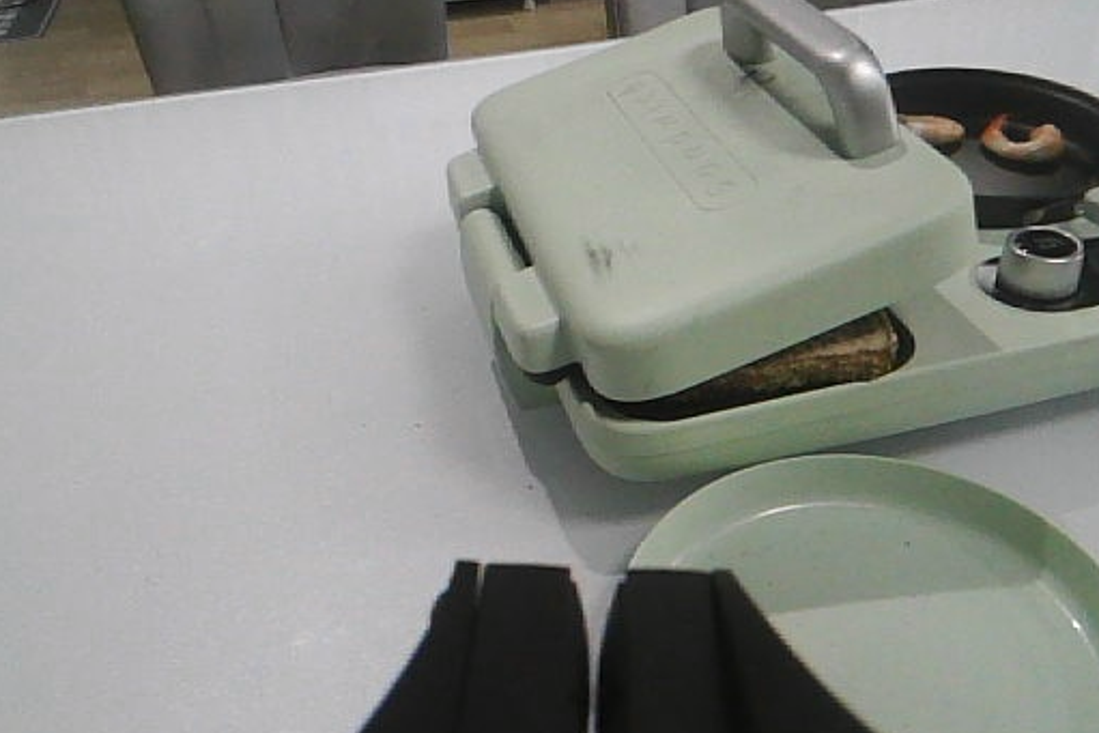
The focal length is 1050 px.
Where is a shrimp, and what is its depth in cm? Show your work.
Position in the image: (1044, 147)
Edges: (984, 132), (1064, 149)
Apparent size = √((1064 - 984)² + (149 - 132)²) = 82 px
Physical size ≈ 4.4 cm
Distance = focal length × physical size / apparent size = 1050 × 4.4 / 82 = 56.3 cm
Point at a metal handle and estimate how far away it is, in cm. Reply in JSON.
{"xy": [762, 13], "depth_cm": 46.8}
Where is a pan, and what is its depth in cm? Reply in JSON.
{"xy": [1016, 192], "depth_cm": 55.2}
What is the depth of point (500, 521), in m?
0.452
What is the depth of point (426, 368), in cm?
54.5
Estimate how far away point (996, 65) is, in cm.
84.7
